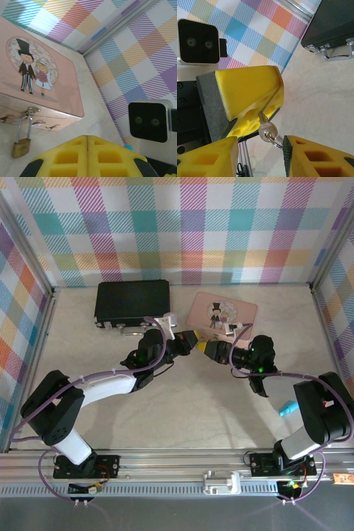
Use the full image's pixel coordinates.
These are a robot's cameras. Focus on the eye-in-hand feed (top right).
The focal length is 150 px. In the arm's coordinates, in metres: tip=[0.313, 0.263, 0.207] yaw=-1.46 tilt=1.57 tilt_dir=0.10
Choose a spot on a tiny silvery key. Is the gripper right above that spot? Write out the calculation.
Tiny silvery key: at (267, 130)
Going straight down, the gripper lands at: (260, 143)
Offset right in the image: about 0.008 m
Offset up in the image: about 0.006 m
Image right, in the arm's axes = (cos(yaw), sin(yaw)) = (cos(-1.46), sin(-1.46)) = (0.111, -0.994)
Image up, in the arm's axes = (-sin(yaw), cos(yaw)) = (0.994, 0.111)
Move = offset right * image right + offset up * image up = 0.008 * (0.111, -0.994) + 0.006 * (0.994, 0.111) = (0.007, -0.007) m
Goal = tip + move = (0.313, 0.263) + (0.007, -0.007) = (0.320, 0.256) m
Length of the move = sqrt(0.007^2 + (-0.007)^2) = 0.010 m
Lined up (within 0.02 m)? 0.010 < 0.02, so yes
